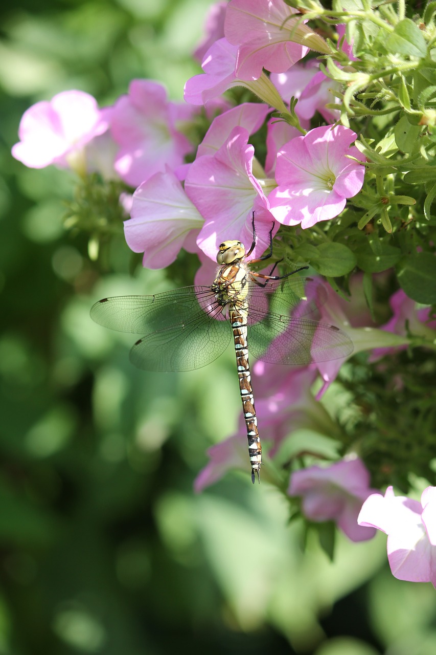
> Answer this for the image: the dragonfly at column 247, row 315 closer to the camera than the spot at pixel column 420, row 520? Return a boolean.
False
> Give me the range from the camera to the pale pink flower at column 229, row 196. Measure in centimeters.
About 26 cm from the camera.
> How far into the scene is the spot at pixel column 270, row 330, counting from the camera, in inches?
I'd estimate 12 in.
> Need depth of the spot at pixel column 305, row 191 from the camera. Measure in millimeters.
It's 243 mm away.
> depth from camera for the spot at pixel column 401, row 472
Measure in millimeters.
It's 304 mm away.
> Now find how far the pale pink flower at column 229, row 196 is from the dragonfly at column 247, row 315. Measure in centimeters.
7 cm or so.
